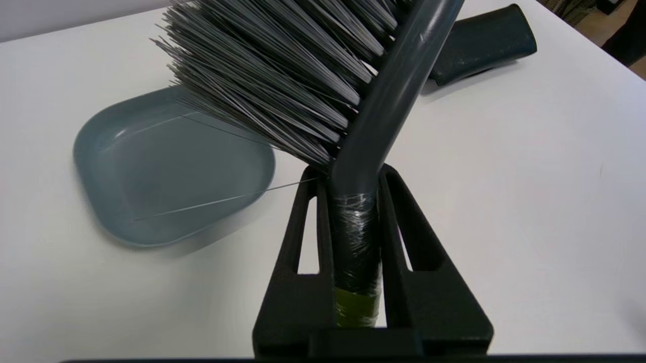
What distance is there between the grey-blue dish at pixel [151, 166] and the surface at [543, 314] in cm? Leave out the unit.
33.2

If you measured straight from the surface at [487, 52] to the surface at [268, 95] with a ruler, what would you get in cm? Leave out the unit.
33.1

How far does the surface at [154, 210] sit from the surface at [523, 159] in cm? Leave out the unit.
34.1

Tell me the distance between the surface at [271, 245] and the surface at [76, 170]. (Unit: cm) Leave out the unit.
17.0

